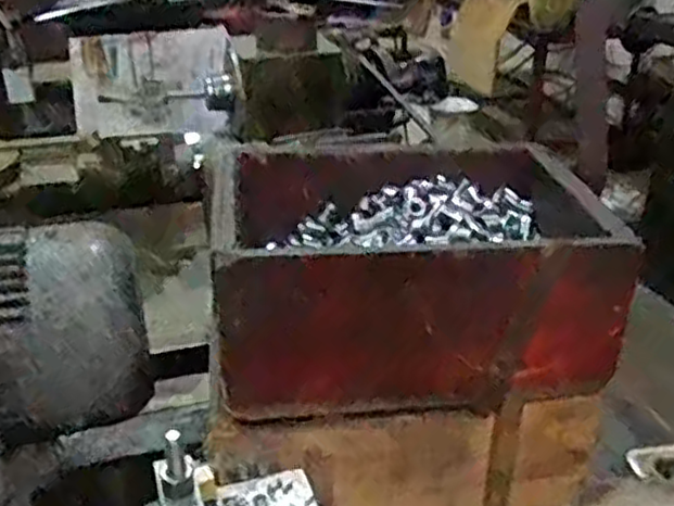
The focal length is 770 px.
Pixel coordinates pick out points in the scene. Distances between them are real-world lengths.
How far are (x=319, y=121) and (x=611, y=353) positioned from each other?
0.731 m

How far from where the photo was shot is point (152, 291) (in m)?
1.156

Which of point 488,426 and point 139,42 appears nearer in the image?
point 488,426

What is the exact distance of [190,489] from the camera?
488 millimetres

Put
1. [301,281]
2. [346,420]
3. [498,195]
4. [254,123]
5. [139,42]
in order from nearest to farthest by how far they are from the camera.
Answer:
[301,281]
[346,420]
[498,195]
[254,123]
[139,42]

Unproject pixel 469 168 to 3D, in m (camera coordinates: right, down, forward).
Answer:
(0.147, -0.093, 0.851)

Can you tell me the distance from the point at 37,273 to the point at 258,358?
0.679 ft

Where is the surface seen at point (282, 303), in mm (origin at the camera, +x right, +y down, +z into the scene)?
(-43, 40, 611)

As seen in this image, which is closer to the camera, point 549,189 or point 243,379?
point 243,379

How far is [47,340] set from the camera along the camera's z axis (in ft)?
2.137

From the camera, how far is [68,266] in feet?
2.202

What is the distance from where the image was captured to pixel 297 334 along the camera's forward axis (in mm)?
625

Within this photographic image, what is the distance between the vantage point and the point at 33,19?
261.6cm

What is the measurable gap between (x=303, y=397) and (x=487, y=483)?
0.682ft

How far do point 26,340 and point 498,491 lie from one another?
44.6 centimetres

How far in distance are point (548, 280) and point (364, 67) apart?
0.825 meters

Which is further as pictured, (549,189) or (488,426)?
(549,189)

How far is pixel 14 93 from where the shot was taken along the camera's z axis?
2.674 meters

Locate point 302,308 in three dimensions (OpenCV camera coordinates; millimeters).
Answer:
(-28, 44, 614)

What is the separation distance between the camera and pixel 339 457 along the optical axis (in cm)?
68.9

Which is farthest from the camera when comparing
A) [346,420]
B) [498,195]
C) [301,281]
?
[498,195]

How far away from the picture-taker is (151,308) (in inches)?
45.18

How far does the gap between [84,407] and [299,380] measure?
0.191 meters
